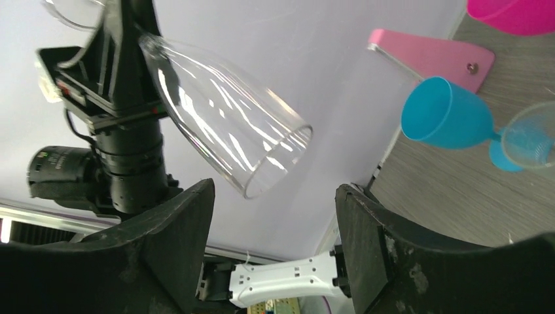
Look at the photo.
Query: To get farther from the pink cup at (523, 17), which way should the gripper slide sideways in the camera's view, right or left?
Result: left
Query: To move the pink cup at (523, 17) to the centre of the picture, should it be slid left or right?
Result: left
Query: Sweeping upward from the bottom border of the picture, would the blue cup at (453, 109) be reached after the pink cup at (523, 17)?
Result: no
